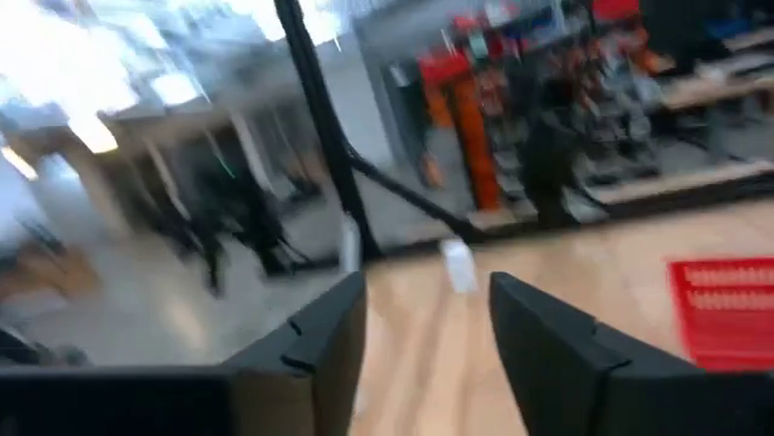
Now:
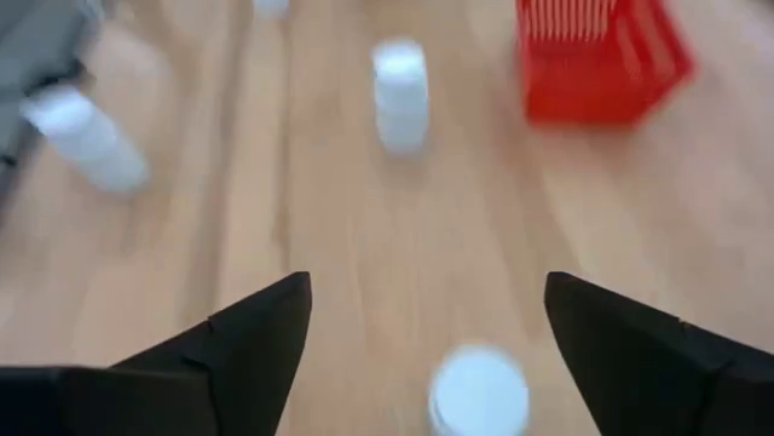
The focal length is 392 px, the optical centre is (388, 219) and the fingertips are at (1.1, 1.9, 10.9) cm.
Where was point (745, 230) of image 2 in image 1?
out of view
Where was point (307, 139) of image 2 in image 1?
[481, 395]
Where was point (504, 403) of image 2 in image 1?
out of view
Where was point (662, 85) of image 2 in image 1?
out of view
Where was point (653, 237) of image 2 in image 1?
out of view
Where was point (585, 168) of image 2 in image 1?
out of view
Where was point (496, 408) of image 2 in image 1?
out of view
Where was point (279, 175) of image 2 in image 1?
[456, 421]
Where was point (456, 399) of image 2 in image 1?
out of view
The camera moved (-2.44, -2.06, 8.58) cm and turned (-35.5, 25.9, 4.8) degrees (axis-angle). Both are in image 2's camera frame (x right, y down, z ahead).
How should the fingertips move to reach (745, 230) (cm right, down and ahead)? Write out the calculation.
Match in image 1: out of view, so can't triangulate
Depth ≈ 25.4 cm
Right of the camera ≈ 23.5 cm
Down from the camera ≈ 0.7 cm
Offset = (right, down, depth) − fingertips = (23.5, 0.7, 25.4) − (1.1, 1.9, 10.9) = (22.4, -1.2, 14.5) cm
Between the fingers? no
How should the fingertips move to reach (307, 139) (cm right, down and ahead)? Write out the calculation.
Match in image 1: (481, 395)
Lens distortion: small
With the camera's turn undone = (481, 395) rotated by (35.5, -25.9, -4.8) degrees = (298, 136)
Shift in x = 298 − 307 = -9 px, too small to triangulate
Depth ≈ 32.4 cm
Right of the camera = (x − centre x) × depth ÷ focal length = (307 − 388) × 32.4 ÷ 392 = -6.7 cm
Down from the camera = (y − centre y) × depth ÷ focal length = (139 − 219) × 32.4 ÷ 392 = -6.6 cm
Offset = (right, down, depth) − fingertips = (-6.7, -6.6, 32.4) − (1.1, 1.9, 10.9) = (-7.8, -8.5, 21.5) cm
Between the fingers? no
